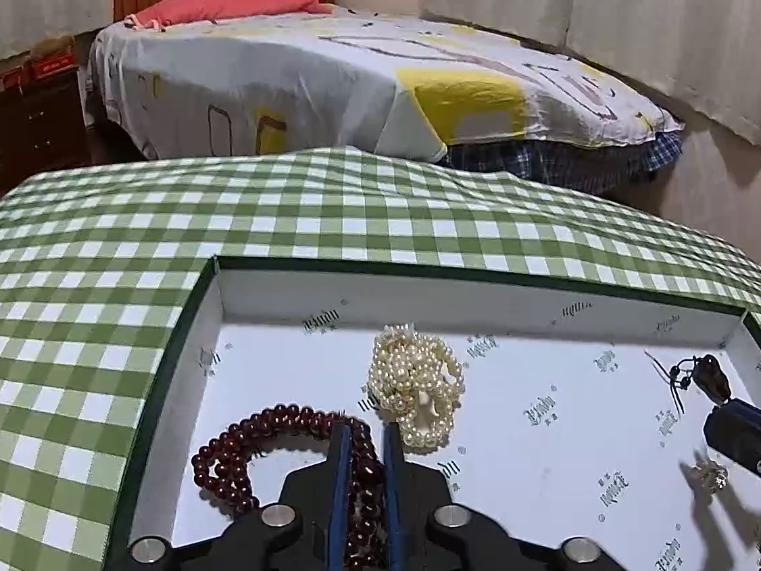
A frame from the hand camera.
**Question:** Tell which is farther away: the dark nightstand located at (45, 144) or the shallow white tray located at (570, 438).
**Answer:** dark nightstand

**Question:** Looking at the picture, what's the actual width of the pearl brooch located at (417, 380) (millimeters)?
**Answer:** 36

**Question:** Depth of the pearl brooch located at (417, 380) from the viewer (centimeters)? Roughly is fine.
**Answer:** 15

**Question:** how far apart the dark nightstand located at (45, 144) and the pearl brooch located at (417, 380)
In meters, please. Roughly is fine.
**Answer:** 2.04

